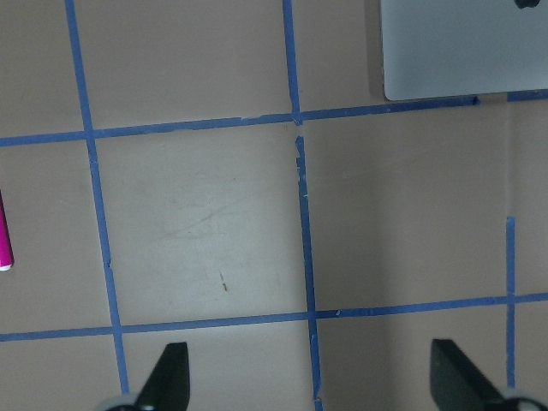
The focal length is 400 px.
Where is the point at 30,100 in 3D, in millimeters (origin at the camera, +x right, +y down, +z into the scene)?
(-275, -114, 437)

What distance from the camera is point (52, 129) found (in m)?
0.444

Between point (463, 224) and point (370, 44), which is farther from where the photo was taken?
point (463, 224)

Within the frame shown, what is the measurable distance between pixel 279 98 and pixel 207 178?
0.120 metres

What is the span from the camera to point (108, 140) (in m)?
0.446

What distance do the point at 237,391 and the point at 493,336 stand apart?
326 mm

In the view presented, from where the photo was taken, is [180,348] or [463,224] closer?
[180,348]

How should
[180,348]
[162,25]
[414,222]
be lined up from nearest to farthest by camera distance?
[180,348] < [162,25] < [414,222]

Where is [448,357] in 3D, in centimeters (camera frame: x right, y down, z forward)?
(5.1, 4.7, 12.3)

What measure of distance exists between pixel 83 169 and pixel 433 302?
0.439m

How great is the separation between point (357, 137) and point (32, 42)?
0.363 m

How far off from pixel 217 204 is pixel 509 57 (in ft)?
1.148

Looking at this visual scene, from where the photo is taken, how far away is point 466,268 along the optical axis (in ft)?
1.564

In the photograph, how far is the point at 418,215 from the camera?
46.2cm

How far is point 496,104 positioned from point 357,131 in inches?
5.95

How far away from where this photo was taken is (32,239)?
1.548 feet

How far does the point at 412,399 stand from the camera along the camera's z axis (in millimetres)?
512

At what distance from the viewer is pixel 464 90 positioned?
42.7 centimetres

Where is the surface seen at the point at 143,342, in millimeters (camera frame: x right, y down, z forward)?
(-170, 170, 494)

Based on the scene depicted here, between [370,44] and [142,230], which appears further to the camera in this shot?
[142,230]

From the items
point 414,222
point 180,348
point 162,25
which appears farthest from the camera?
point 414,222

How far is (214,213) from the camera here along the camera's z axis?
464 millimetres

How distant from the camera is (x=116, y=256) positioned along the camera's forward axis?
0.475 metres
